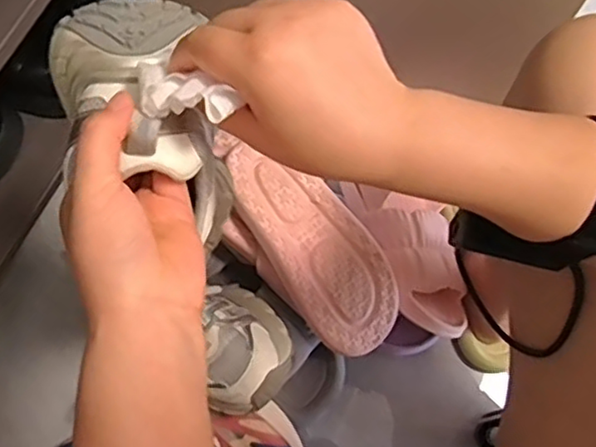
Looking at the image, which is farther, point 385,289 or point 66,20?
point 385,289

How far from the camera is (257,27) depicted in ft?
0.976

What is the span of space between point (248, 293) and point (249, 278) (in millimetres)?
76

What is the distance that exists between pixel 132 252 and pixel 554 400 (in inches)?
13.14

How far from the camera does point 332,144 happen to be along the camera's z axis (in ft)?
1.013

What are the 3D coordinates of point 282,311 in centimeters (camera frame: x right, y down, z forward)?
(-1.7, 9.7, 70.9)

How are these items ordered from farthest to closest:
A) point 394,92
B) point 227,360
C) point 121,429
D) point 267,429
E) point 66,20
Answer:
point 267,429, point 227,360, point 66,20, point 394,92, point 121,429

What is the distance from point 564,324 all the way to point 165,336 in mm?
281

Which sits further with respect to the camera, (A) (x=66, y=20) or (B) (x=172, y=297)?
(A) (x=66, y=20)

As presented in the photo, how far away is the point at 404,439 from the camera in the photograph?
76.3 cm

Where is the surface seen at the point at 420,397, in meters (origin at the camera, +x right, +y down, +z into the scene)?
(0.145, 0.207, 0.775)

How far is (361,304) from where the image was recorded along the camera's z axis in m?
0.684

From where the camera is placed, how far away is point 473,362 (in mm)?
790

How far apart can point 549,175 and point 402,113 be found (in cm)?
8.0

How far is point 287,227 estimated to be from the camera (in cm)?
67.4

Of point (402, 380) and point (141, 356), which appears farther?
point (402, 380)

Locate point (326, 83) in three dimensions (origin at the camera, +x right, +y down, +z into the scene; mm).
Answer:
(13, -64, 297)

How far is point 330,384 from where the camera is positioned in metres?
0.728

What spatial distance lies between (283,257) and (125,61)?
1.164 feet

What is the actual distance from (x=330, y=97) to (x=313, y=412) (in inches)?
19.61

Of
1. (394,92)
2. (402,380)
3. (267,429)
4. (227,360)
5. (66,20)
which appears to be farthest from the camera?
(402,380)

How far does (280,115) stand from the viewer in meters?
0.299

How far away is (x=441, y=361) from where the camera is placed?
785 mm
